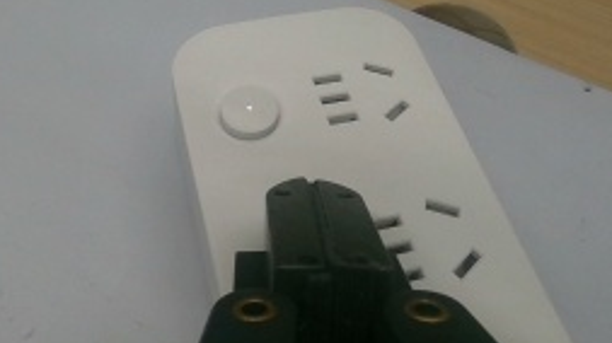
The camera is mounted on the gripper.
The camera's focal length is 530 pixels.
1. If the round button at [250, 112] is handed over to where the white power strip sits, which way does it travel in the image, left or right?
Right
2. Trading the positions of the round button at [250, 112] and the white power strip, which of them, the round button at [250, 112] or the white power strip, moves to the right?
The round button
